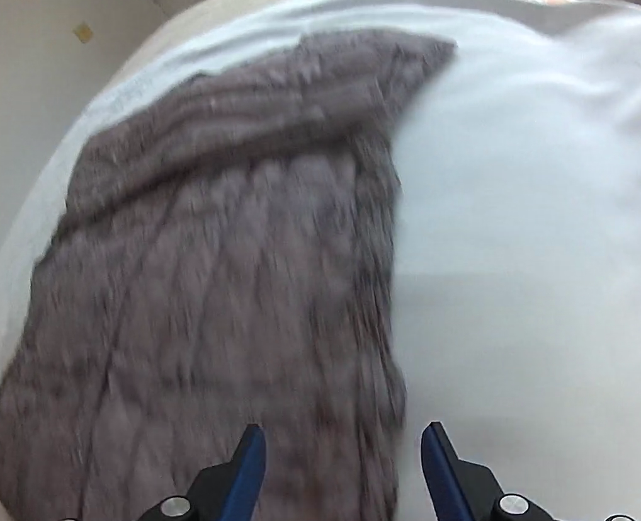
Of the point at x=500, y=305 and the point at x=116, y=372, the one with the larger depth is the point at x=116, y=372.
Seen from the camera, the point at x=199, y=431 lies at a depth of 181 millimeters.
The camera is separated from the point at x=552, y=206 by 208 millimeters.
The actual distance between the point at x=199, y=431 and the point at x=116, y=372 is close to 91 millimeters.
